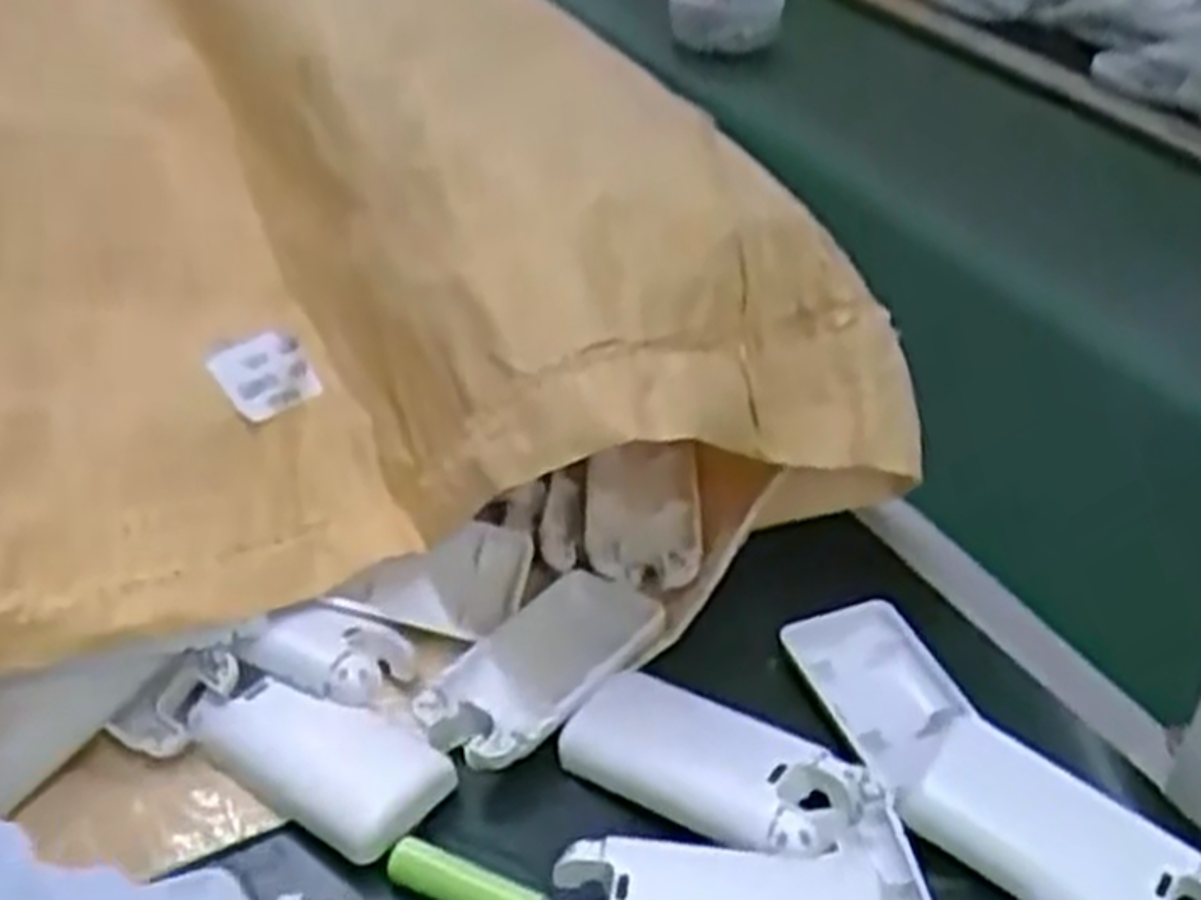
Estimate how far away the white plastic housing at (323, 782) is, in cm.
41.8
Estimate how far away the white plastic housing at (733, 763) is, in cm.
40.9
